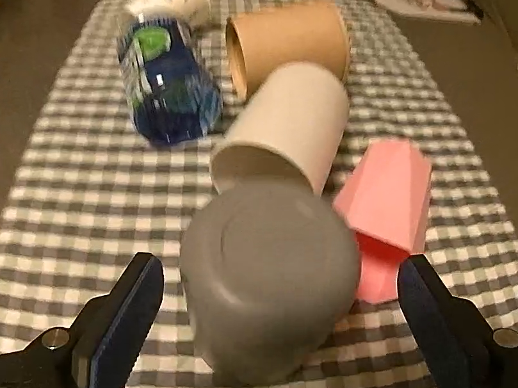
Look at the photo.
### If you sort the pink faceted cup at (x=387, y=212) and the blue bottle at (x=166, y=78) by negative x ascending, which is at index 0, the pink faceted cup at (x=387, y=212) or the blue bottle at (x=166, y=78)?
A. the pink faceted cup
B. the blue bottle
A

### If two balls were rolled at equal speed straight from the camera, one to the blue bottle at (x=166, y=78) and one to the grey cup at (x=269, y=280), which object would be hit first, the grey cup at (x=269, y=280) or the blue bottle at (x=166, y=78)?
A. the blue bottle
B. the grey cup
B

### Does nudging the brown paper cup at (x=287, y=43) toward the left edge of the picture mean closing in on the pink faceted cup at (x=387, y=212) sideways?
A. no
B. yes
A

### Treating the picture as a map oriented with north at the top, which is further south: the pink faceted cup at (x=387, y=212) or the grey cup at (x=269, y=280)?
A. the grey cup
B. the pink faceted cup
A

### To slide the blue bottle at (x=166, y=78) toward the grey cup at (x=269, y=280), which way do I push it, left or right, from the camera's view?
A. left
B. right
B

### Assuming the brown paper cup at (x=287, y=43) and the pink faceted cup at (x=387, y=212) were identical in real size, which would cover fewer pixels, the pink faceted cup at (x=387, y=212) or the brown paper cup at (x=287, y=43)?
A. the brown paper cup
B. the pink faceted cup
A

